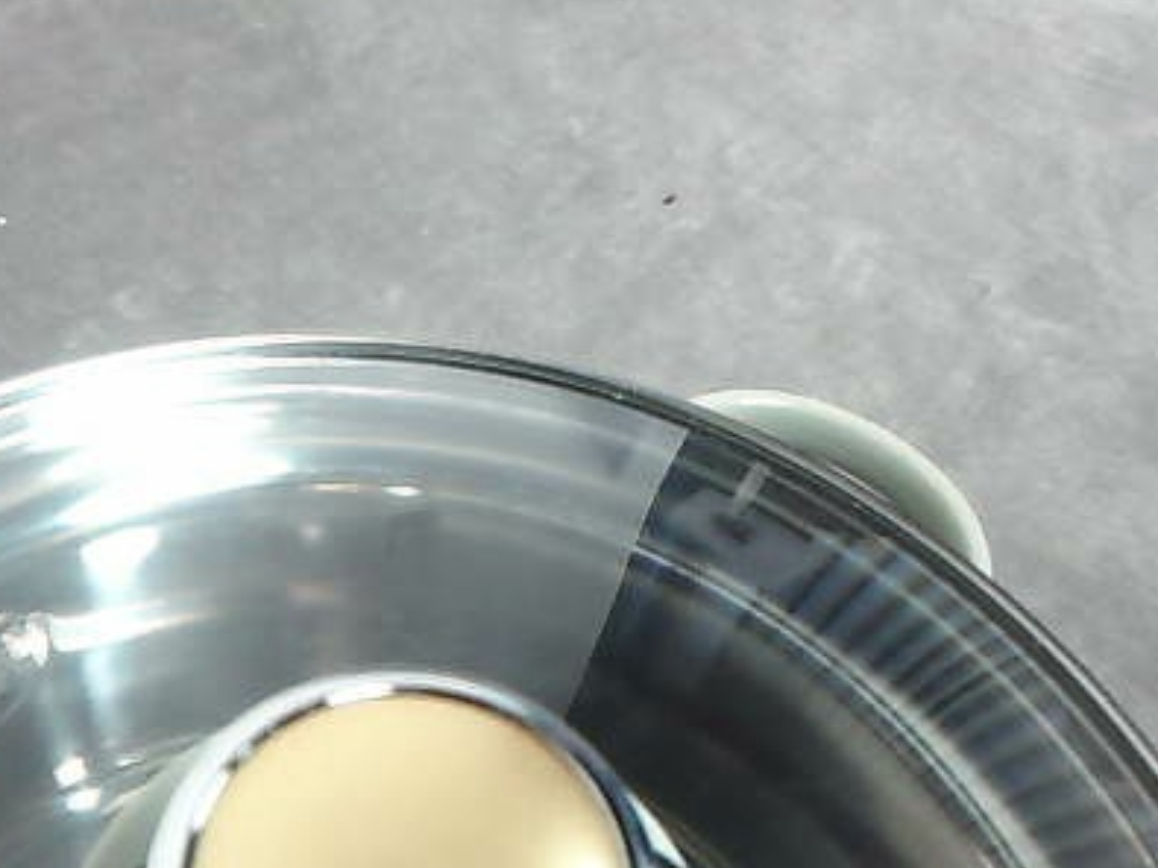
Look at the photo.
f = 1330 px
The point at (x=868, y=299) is 0.0 cm above the tabletop.
